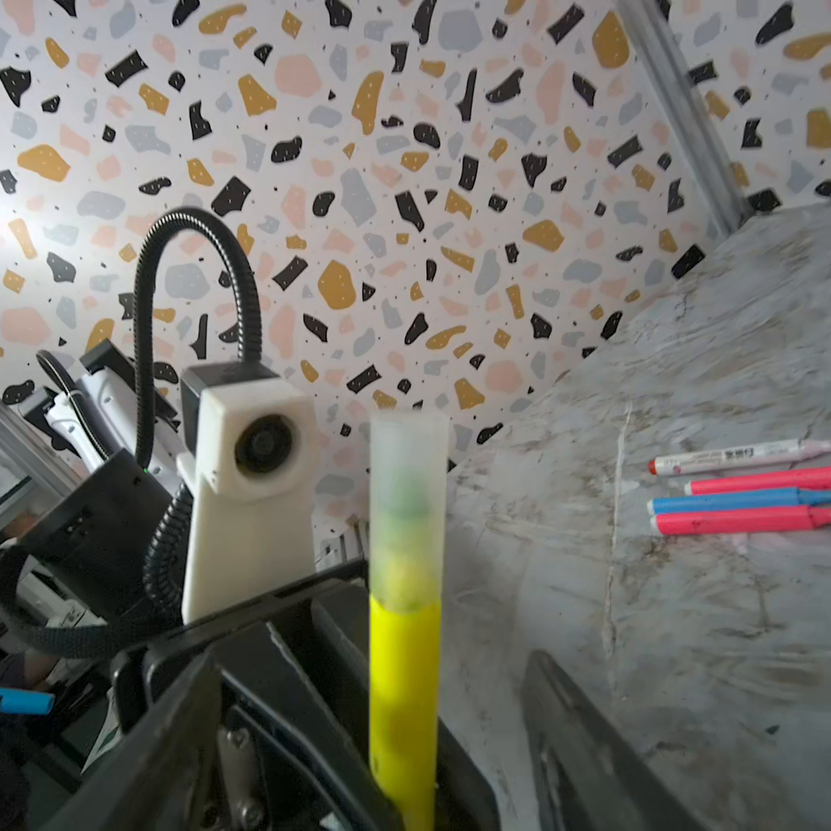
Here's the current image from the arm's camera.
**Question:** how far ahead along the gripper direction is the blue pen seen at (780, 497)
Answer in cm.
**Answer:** around 19.8cm

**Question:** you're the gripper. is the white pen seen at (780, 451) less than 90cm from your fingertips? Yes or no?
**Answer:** yes

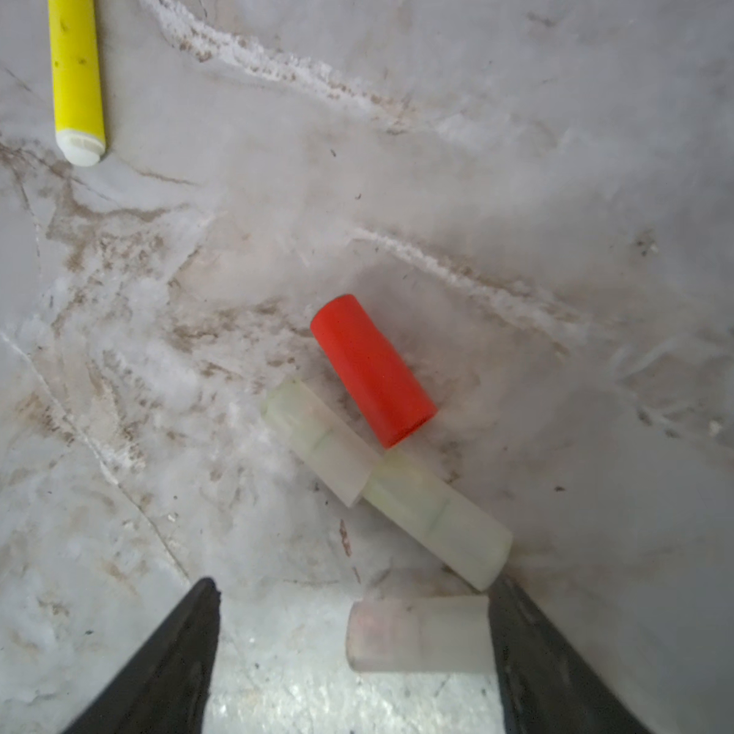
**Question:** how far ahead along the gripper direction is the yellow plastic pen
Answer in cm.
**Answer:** around 11.5cm

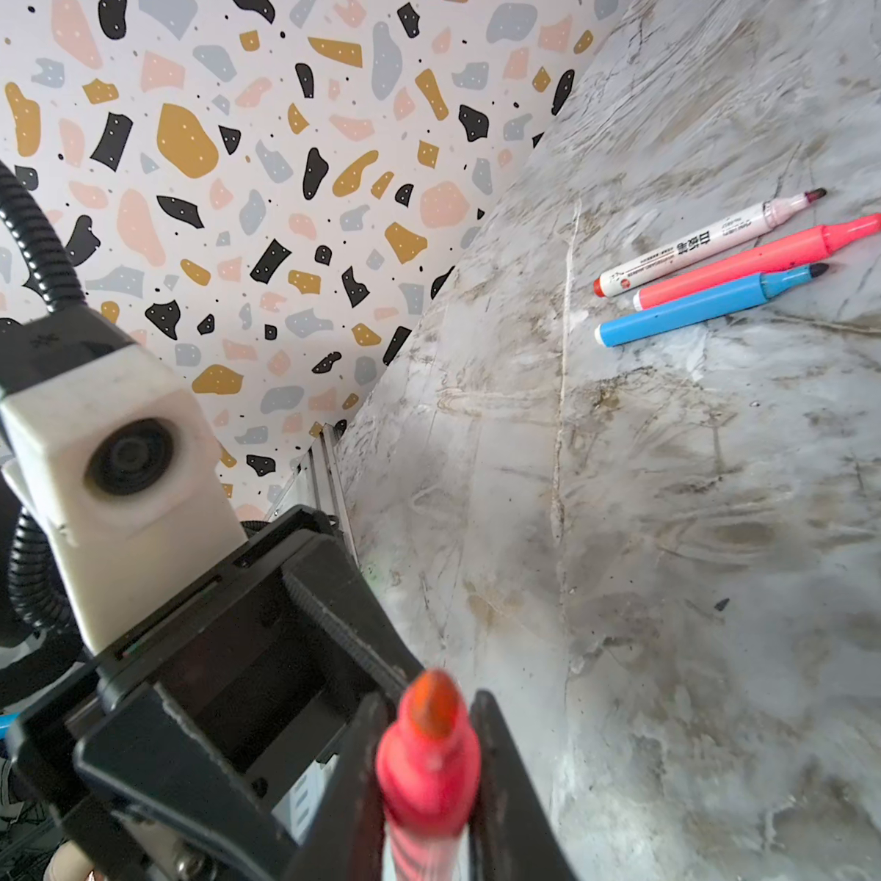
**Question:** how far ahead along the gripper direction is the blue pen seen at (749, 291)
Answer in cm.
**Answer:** around 19.0cm

